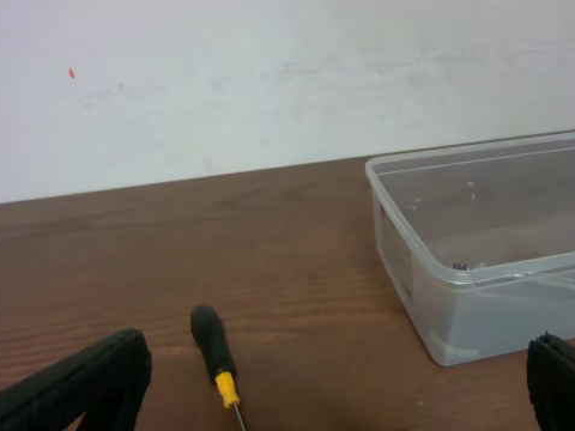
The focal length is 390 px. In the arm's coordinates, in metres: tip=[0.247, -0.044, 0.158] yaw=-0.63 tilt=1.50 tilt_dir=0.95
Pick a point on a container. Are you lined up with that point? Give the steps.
Container: pixel (548, 232)
Where the gripper would land, going straight down: below the picture
Error right in the picture: about 0.220 m
Error up in the picture: about 0.291 m
Picture right, in the arm's axes = (cos(yaw), sin(yaw)) = (cos(-0.63), sin(-0.63)) = (0.808, -0.589)
Picture up, in the arm's axes = (-sin(yaw), cos(yaw)) = (0.589, 0.808)
Move = error right * picture right + error up * picture up = 0.220 * (0.808, -0.589) + 0.291 * (0.589, 0.808) = (0.349, 0.106) m
New position = tip + move = (0.247, -0.044) + (0.349, 0.106) = (0.596, 0.062) m
Length of the move = sqrt(0.349^2 + 0.106^2) = 0.365 m
Lined up (within 0.02 m)? 0.365 >= 0.02, so no
